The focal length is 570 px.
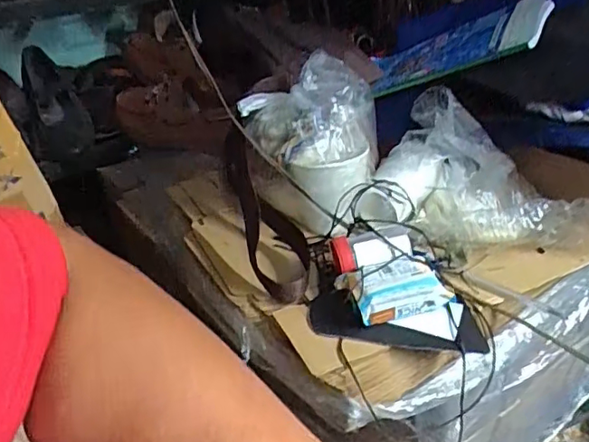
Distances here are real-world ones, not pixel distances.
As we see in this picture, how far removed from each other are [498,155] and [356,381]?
0.29 m

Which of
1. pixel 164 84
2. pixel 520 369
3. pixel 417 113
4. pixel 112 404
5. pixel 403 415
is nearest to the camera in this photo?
pixel 112 404

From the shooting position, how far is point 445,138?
579mm

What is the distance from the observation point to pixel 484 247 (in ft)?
1.88

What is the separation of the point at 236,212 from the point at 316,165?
131 millimetres

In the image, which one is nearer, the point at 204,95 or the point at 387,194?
the point at 387,194

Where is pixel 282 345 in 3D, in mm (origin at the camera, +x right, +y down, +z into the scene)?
(-11, 112, 514)

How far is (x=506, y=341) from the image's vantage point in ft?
1.76

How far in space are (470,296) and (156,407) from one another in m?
0.37

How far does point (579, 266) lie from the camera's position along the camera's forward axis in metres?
0.58

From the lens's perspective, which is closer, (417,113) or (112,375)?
(112,375)

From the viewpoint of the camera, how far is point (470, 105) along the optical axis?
1.927ft

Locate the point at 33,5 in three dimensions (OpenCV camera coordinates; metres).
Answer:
(-0.360, -0.296, 0.786)

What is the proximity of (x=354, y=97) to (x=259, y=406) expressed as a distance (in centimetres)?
41.3

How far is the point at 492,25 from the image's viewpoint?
66.3 centimetres

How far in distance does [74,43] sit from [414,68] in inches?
26.05

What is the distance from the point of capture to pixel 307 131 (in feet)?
1.82

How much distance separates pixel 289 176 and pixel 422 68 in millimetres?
213

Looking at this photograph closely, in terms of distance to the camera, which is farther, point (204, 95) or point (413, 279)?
point (204, 95)

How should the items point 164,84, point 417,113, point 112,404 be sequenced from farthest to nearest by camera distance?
point 164,84, point 417,113, point 112,404

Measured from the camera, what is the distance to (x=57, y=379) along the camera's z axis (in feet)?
0.80

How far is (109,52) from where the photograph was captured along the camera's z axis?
112.5 centimetres

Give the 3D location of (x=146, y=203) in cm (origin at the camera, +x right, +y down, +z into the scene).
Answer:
(-19.2, -2.3, 73.8)
